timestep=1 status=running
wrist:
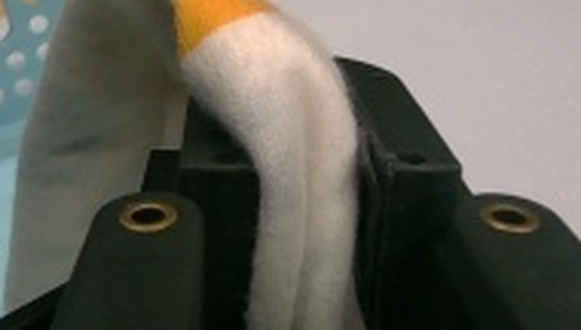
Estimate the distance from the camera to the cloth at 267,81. 88 millimetres
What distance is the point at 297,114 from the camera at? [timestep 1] 89 millimetres
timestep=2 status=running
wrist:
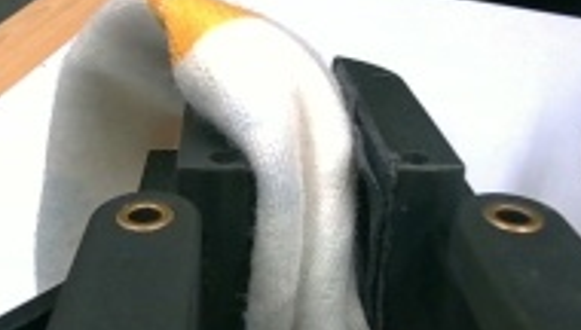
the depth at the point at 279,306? 87 millimetres
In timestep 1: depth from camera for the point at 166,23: 109 millimetres
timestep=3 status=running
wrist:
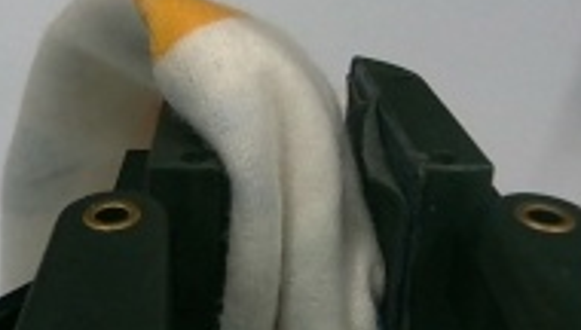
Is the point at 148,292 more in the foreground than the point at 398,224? Yes
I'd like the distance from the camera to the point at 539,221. 80 millimetres
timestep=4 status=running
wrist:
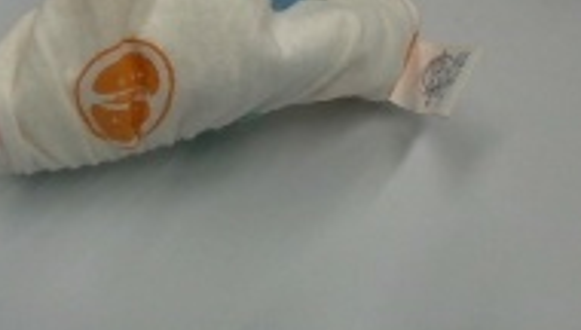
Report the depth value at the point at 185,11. 148 millimetres
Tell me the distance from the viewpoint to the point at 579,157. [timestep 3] 246 millimetres
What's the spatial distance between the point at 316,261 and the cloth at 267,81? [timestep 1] 25 millimetres
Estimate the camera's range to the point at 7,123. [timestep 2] 423 millimetres
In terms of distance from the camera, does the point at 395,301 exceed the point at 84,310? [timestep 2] Yes
